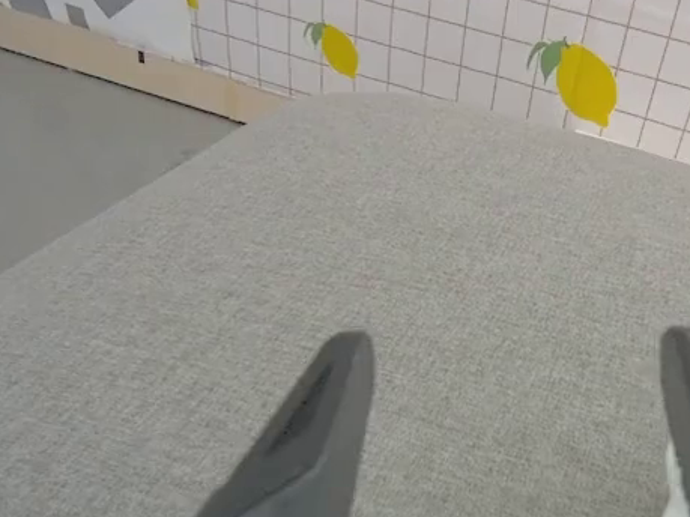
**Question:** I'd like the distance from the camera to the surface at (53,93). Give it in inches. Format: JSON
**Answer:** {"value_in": 48.2}

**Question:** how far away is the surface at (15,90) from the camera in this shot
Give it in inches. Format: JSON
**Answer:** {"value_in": 48.4}

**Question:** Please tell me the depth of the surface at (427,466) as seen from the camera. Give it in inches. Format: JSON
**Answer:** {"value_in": 8.0}

